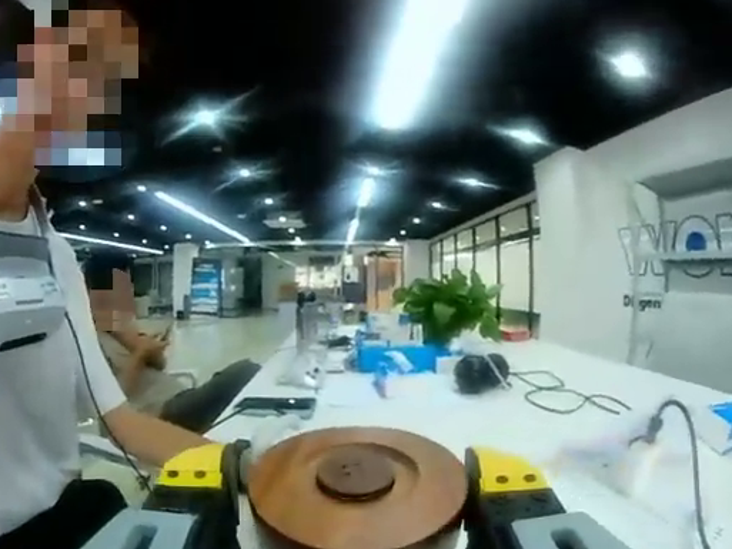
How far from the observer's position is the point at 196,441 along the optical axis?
0.282 meters

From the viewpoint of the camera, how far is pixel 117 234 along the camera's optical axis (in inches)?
178.51

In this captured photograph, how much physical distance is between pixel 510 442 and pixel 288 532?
0.462 metres

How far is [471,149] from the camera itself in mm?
3206

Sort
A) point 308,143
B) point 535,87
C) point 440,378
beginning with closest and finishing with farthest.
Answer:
point 440,378 → point 535,87 → point 308,143

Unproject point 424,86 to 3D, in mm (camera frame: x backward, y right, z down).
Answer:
(-2240, 509, -1663)

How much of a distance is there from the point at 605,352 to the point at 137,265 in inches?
296.81

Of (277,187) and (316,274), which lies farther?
(316,274)

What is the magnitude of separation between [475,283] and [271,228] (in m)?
5.014

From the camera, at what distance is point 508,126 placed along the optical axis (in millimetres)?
2638

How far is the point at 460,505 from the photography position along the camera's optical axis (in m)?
0.063

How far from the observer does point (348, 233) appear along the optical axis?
18.516 ft

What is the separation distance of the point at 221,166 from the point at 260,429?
158.80 inches

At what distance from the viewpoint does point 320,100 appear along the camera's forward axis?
246.9 cm

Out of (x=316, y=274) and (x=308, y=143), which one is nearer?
(x=308, y=143)

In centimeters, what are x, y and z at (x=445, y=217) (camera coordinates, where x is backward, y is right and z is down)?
(-553.0, 150.7, -109.9)

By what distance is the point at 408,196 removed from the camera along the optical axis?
471.6 centimetres

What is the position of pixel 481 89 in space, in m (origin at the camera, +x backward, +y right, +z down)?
(-2.168, 1.012, -1.669)

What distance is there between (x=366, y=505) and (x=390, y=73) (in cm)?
270.2

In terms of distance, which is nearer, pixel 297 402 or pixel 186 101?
pixel 297 402

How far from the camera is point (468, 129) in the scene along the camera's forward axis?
281.5 cm

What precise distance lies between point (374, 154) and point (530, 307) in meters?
3.096

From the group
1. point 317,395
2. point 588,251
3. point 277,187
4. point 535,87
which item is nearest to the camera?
point 317,395
